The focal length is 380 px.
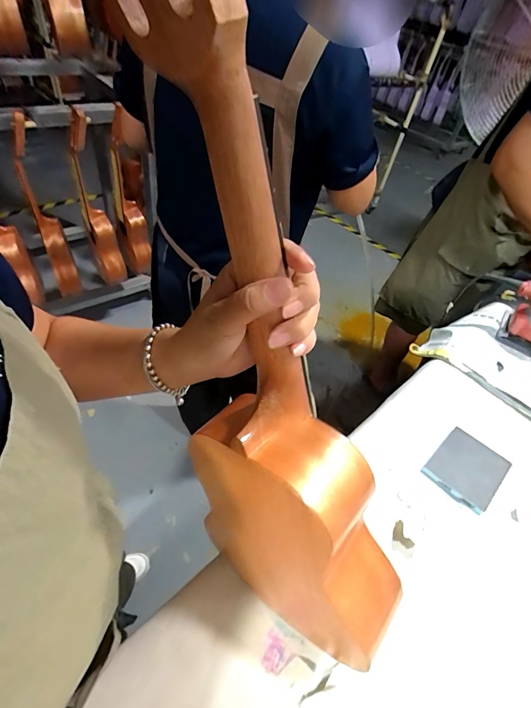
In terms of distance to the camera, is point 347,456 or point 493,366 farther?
point 493,366

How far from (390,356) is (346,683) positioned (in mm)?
1507

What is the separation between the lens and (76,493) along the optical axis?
0.226 meters

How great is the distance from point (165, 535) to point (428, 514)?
896mm

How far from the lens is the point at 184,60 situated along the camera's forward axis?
0.164 m

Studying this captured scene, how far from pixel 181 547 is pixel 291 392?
3.513 feet

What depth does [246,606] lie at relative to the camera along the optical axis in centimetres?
43.7

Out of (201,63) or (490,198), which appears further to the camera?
(490,198)

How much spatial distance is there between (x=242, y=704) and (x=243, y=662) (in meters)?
0.032

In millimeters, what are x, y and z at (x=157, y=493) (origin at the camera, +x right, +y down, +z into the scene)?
(-366, 472, 1288)

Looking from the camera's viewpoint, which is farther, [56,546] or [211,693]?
[211,693]

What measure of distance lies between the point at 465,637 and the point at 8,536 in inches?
20.31

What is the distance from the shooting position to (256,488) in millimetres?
285

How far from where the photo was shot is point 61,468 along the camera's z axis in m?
0.219

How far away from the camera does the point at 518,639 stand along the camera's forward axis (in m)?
0.456

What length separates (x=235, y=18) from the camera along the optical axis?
0.492 feet

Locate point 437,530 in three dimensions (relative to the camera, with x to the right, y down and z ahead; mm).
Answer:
(240, 246, 529)

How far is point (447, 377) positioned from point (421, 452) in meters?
0.204

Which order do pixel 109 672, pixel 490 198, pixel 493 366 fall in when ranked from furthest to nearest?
pixel 490 198 → pixel 493 366 → pixel 109 672

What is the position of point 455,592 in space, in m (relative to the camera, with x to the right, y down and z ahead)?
(0.242, 0.303, 0.483)

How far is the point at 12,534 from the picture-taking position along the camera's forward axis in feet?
0.598

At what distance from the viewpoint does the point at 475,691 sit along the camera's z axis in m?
0.416

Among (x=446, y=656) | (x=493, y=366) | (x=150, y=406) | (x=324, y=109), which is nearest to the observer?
(x=446, y=656)
